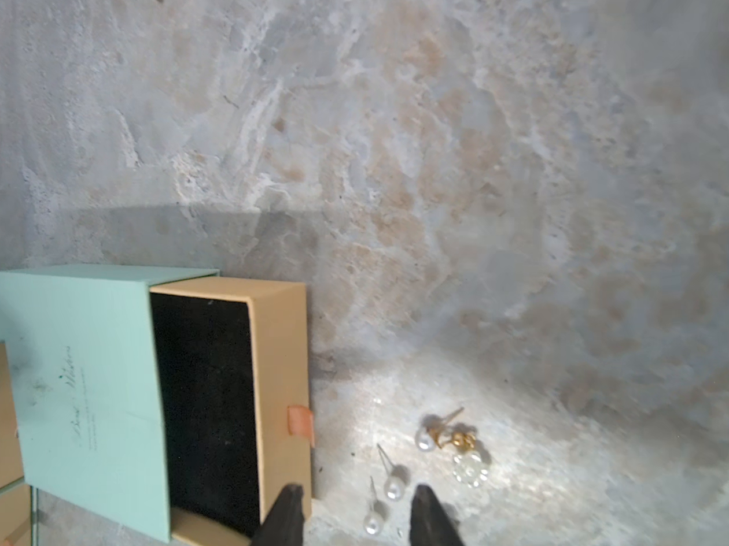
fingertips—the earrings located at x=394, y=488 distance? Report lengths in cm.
4.7 centimeters
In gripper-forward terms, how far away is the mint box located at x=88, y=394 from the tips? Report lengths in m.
0.054 meters
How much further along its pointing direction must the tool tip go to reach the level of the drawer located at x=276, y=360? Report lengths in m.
0.041 meters
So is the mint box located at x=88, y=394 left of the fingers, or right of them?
left
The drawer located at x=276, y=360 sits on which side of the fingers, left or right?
left
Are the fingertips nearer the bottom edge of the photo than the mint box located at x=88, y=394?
yes
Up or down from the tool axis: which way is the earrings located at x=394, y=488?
down
